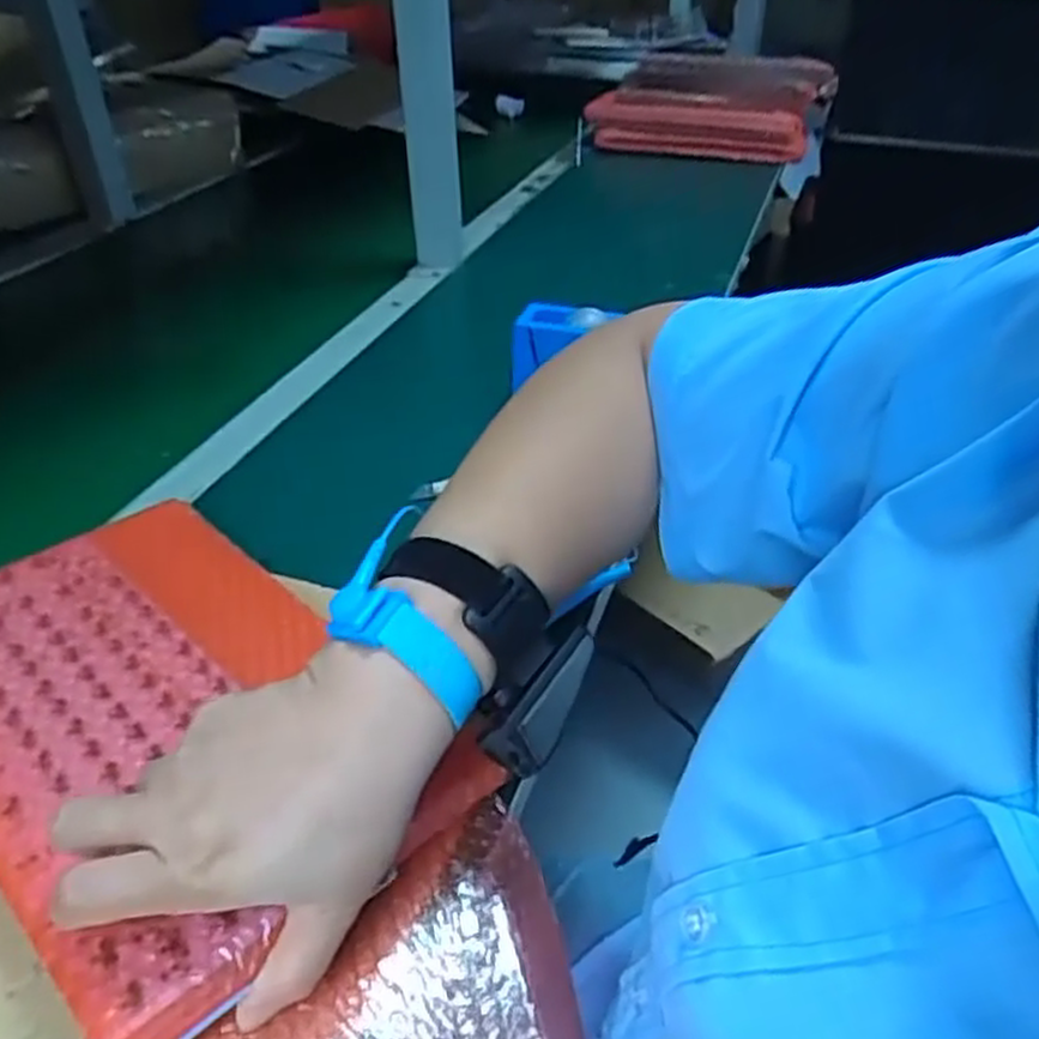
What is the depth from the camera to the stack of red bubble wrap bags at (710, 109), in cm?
139.9
